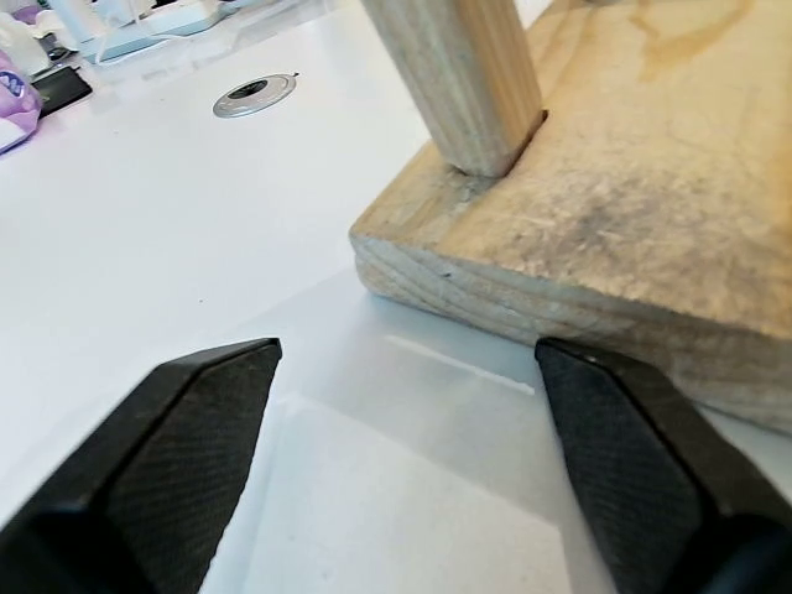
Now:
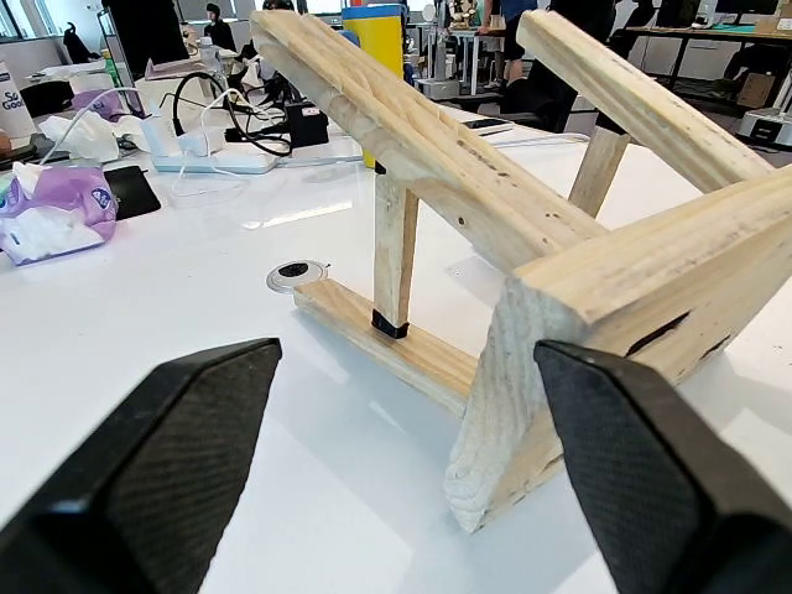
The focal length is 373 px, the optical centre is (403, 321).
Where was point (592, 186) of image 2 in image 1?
out of view
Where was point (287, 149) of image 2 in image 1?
out of view
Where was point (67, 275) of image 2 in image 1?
out of view
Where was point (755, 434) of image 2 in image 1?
out of view
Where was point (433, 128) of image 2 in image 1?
out of view
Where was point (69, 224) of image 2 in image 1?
out of view
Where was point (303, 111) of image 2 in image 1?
out of view
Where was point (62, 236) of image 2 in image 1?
out of view
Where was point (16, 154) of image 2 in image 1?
out of view
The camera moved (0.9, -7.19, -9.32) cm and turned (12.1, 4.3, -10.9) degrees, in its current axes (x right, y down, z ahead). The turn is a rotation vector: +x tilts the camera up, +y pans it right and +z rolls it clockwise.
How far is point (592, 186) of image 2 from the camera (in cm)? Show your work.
Match in image 1: out of view, so can't triangulate
Depth ≈ 25.5 cm
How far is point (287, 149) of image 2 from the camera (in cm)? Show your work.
Match in image 1: out of view, so can't triangulate
Depth ≈ 72.7 cm
